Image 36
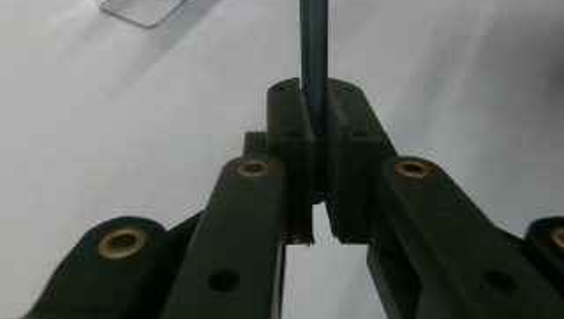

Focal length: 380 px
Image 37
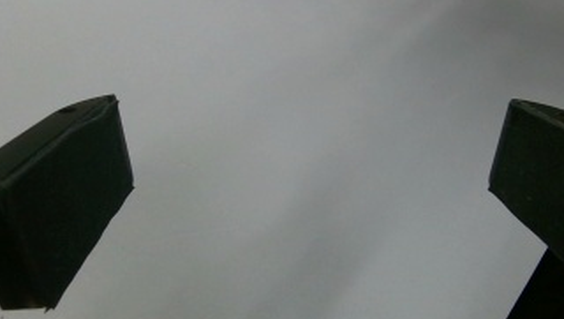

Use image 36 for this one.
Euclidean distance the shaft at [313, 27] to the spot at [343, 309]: 5.3 inches
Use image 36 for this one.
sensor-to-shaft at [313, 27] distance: 3.4 inches
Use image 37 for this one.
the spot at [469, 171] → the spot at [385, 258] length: 3.1 inches
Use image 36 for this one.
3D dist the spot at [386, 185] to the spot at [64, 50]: 11.2 inches
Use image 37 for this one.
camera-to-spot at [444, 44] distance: 11.2 inches
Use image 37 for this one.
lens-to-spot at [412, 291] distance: 7.0 inches
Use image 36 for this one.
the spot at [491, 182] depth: 8.3 inches
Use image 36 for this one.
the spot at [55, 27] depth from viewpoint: 11.6 inches
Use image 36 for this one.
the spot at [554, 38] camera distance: 10.8 inches
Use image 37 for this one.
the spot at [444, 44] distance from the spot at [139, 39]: 8.8 inches
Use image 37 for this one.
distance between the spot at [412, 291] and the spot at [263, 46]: 7.3 inches
